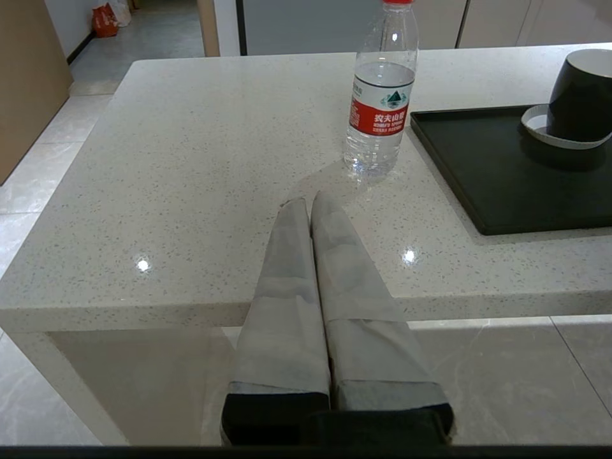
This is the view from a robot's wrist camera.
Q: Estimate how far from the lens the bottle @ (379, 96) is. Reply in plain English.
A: From the lens, the bottle @ (379, 96) is about 43.4 cm away.
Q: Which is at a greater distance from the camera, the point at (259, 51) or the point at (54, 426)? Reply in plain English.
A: Of the point at (259, 51) and the point at (54, 426), the one sitting further away is the point at (259, 51).
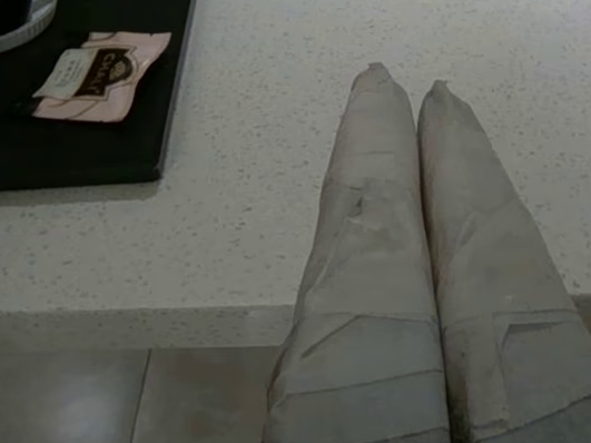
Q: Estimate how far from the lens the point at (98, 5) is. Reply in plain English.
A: From the lens, the point at (98, 5) is about 55.7 cm away.
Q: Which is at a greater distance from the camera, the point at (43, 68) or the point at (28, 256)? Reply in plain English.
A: Of the point at (43, 68) and the point at (28, 256), the one sitting further away is the point at (43, 68).
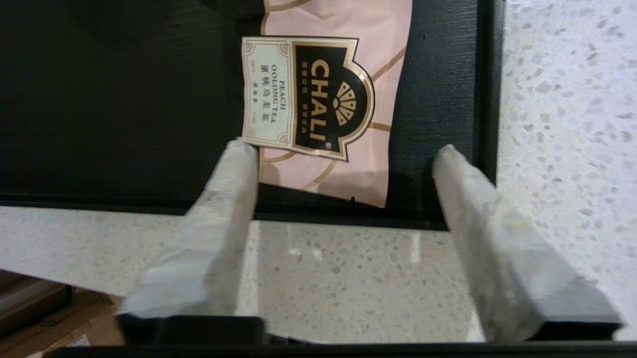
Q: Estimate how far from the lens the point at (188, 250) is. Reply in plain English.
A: From the lens, the point at (188, 250) is about 7.8 cm away.
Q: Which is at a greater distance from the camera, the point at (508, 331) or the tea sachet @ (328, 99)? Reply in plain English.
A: Of the point at (508, 331) and the tea sachet @ (328, 99), the one sitting further away is the tea sachet @ (328, 99).
